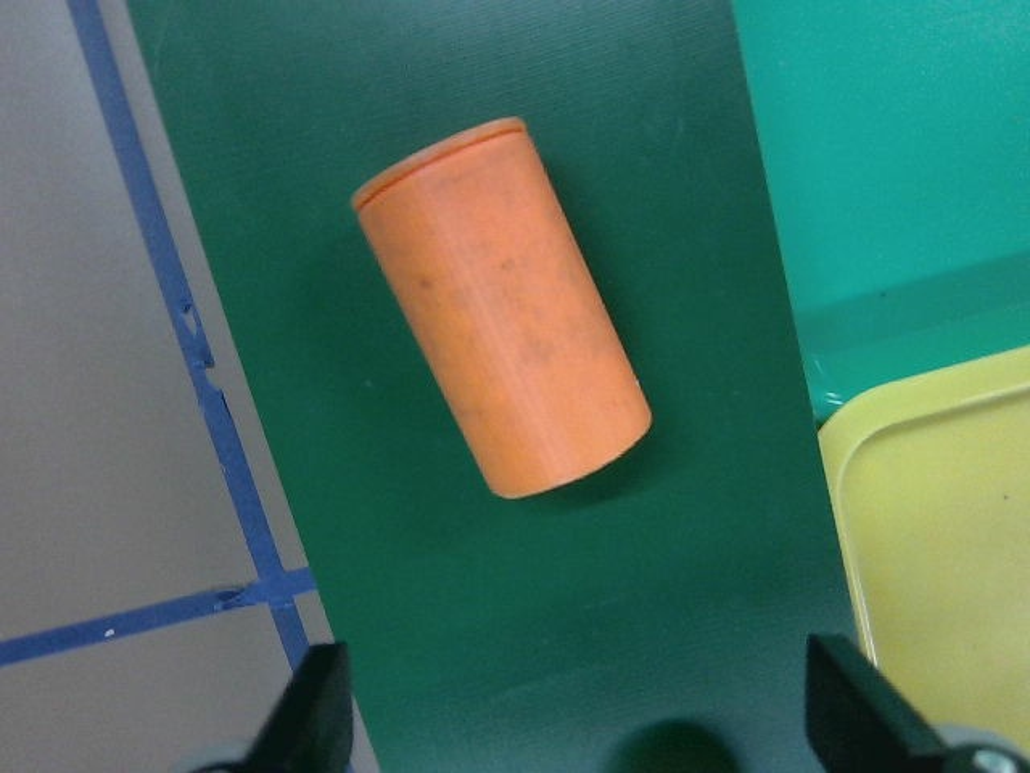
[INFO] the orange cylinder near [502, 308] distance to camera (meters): 0.168
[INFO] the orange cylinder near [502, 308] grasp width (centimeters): 4.4
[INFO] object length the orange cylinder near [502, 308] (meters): 0.083
